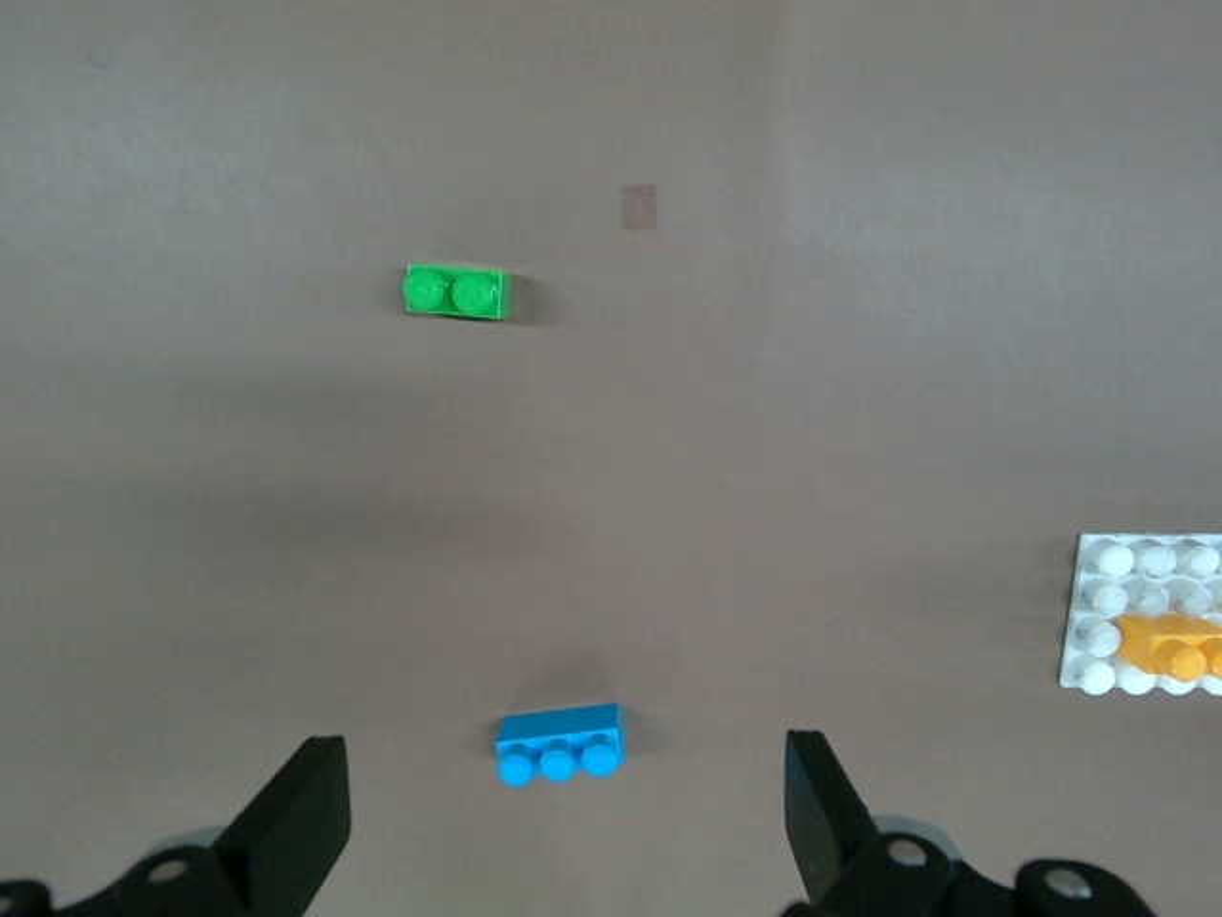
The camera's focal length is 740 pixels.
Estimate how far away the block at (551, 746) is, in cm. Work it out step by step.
True size ≈ 9.4 cm
Opposite edges: (498, 753), (621, 738)
Size in the image = √((621 − 498)² + (753 − 738)²) = 124 px
Depth = focal length × true size ÷ size in the image = 740 × 9.4 ÷ 124 = 56.1 cm
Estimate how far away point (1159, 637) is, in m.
0.552
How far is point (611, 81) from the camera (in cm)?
49.2
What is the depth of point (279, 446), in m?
0.549
